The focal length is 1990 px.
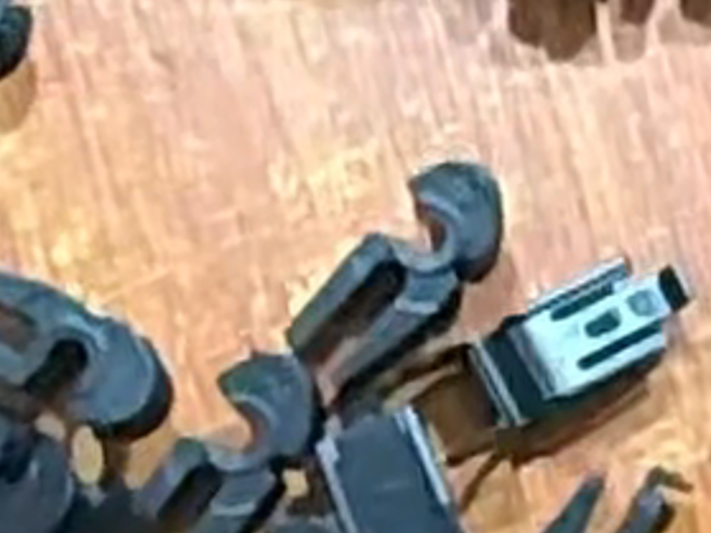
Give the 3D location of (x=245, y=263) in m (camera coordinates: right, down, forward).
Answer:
(-0.012, 0.000, 0.218)

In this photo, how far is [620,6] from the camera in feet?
0.72

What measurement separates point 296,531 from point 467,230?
3.5 centimetres

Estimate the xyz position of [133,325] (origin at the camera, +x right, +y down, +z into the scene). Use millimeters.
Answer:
(-23, 6, 217)

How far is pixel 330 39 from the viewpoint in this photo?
0.726ft

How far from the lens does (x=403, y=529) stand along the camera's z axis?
0.20m

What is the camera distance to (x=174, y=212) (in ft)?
0.72

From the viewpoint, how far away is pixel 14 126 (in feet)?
0.73

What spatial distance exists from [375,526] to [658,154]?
0.05 m

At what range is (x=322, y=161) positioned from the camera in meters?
0.22

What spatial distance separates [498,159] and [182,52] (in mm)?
37

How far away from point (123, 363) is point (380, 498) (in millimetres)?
30

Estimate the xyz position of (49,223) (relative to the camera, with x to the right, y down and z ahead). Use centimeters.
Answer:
(-3.3, -0.5, 22.0)

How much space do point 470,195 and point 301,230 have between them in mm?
22

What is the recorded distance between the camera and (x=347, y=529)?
201 mm

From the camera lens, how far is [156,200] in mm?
220

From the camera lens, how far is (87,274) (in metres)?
0.22
